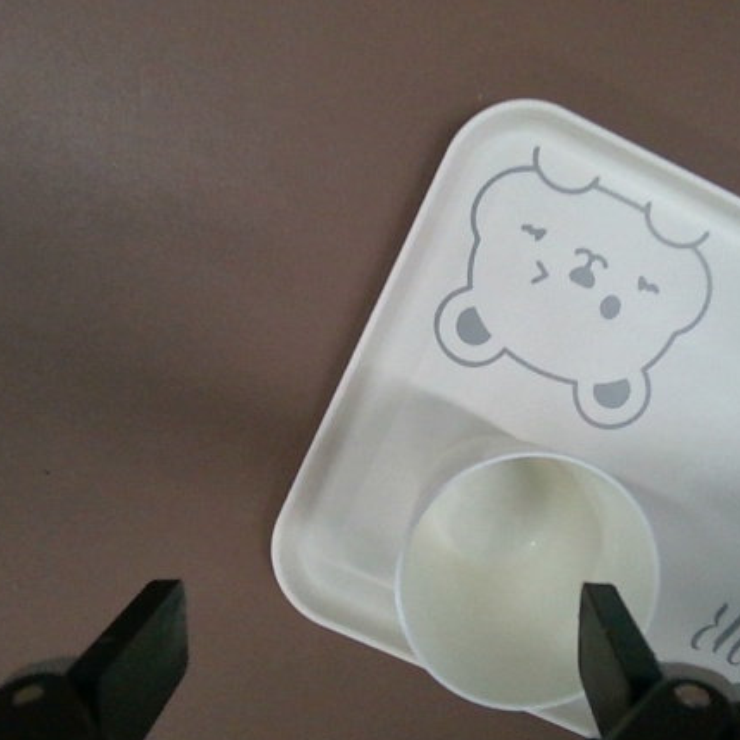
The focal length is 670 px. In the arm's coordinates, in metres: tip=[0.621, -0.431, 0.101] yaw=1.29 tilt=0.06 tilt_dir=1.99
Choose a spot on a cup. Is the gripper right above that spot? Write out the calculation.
Cup: at (528, 523)
Spot straight below the gripper: (387, 508)
Gap right in the picture ≈ 0.056 m
Gap up in the picture ≈ -0.007 m
Picture right, in the arm's axes = (cos(yaw), sin(yaw)) = (cos(1.29), sin(1.29)) = (0.277, 0.961)
Picture up, in the arm's axes = (-sin(yaw), cos(yaw)) = (-0.961, 0.277)
Move = gap right · picture right + gap up · picture up = 0.056 · (0.277, 0.961) + (-0.007) · (-0.961, 0.277) = (0.022, 0.052) m
Target = tip + move = (0.621, -0.431) + (0.022, 0.052) = (0.643, -0.379) m
Distance to move = √(0.022² + 0.052²) = 0.056 m
Lined up (within 0.02 m)? 0.056 ≥ 0.02, so no
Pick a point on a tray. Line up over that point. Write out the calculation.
Tray: at (594, 306)
Spot straight below the gripper: (387, 508)
Gap right in the picture ≈ 0.083 m
Gap up in the picture ≈ 0.079 m
Picture right, in the arm's axes = (cos(yaw), sin(yaw)) = (cos(1.29), sin(1.29)) = (0.277, 0.961)
Picture up, in the arm's axes = (-sin(yaw), cos(yaw)) = (-0.961, 0.277)
Move = gap right · picture right + gap up · picture up = 0.083 · (0.277, 0.961) + 0.079 · (-0.961, 0.277) = (-0.053, 0.102) m
Target = tip + move = (0.621, -0.431) + (-0.053, 0.102) = (0.568, -0.329) m
Distance to move = √((-0.053)² + 0.102²) = 0.115 m
Already lined up (within 0.02 m)? 0.115 ≥ 0.02, so no
